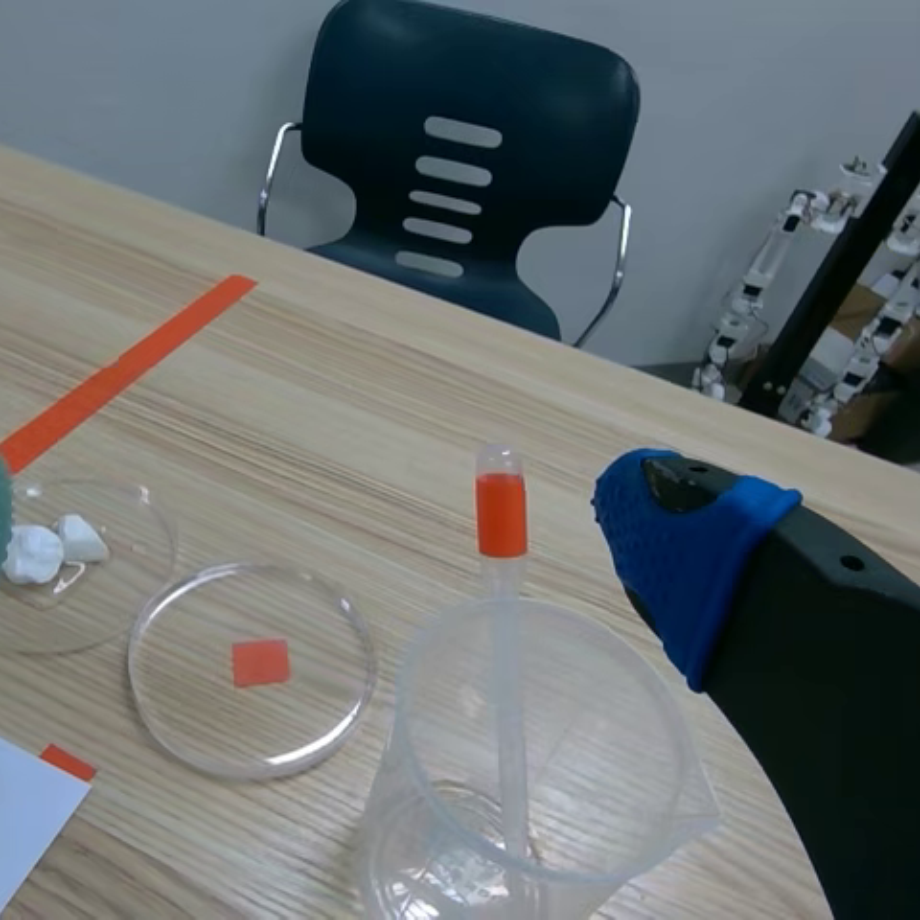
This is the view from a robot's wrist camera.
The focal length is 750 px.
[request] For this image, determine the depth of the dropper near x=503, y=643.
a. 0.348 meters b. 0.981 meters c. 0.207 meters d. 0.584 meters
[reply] c. 0.207 meters
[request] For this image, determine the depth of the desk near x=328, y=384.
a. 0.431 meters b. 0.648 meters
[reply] a. 0.431 meters
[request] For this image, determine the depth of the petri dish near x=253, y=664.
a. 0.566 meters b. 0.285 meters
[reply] b. 0.285 meters
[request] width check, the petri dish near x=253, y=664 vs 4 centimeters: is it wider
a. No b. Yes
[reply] b. Yes
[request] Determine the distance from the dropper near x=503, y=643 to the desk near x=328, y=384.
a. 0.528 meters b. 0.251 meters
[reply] b. 0.251 meters
